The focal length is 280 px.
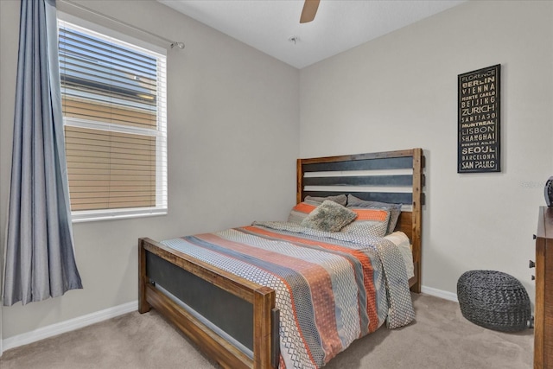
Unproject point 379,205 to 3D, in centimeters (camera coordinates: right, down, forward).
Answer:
(107, 21, 290)

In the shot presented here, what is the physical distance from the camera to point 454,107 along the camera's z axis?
256cm

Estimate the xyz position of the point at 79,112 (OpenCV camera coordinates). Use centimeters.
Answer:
(-151, -55, 215)

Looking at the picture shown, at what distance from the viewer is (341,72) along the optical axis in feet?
11.2

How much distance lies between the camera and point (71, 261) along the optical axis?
1998mm

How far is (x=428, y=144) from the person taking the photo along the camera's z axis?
2.73 metres

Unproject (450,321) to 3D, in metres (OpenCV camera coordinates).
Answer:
(1.36, 1.07, 2.19)

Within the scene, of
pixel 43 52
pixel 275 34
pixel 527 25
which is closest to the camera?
pixel 43 52

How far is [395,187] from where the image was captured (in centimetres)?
291

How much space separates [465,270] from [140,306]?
2854mm

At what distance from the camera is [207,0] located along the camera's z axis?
8.13ft

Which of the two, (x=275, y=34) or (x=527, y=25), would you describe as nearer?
(x=527, y=25)

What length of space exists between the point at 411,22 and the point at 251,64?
1.74 m

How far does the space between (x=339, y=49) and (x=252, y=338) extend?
3.19m

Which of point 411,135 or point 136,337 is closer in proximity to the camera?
point 136,337

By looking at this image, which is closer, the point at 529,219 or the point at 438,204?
the point at 529,219

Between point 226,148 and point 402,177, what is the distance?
186 centimetres

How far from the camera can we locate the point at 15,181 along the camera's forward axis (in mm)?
1779

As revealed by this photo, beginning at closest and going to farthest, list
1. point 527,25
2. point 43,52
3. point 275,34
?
point 43,52, point 527,25, point 275,34

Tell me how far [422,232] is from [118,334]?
277 centimetres

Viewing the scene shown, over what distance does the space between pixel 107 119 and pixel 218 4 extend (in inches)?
55.7

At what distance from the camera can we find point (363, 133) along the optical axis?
10.6ft

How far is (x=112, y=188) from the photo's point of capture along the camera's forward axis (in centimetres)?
231
